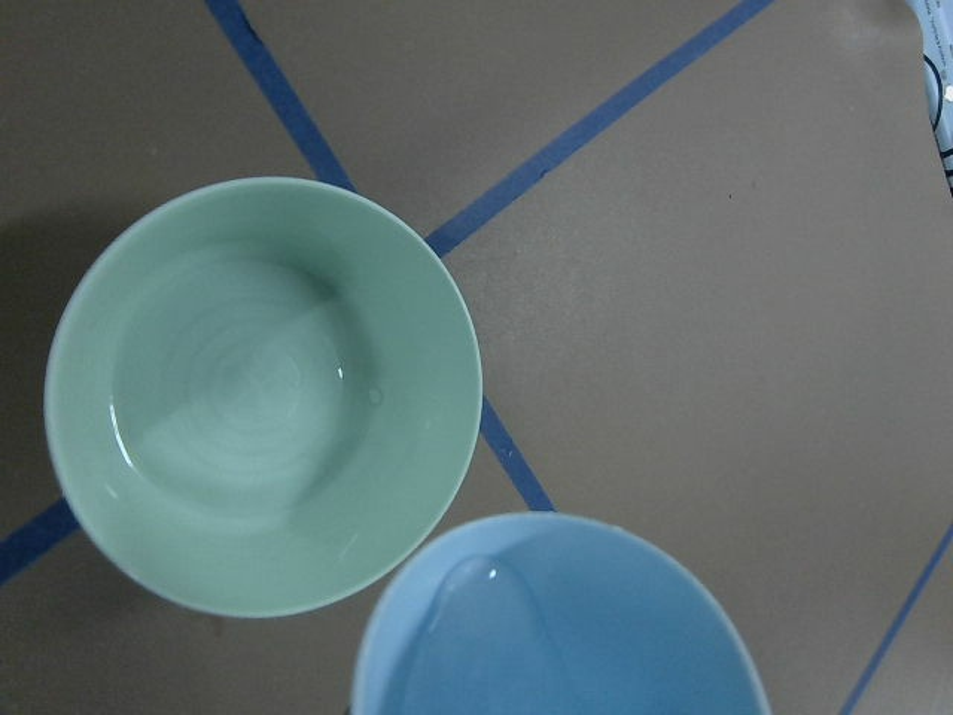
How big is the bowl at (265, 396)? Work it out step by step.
Real size ≈ 11.6 cm
Edge pixels: (262, 179), (262, 617)
Size in pixels = 617 - 179 = 438 px
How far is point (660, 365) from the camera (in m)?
0.330
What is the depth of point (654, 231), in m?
0.326
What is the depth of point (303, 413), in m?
0.232
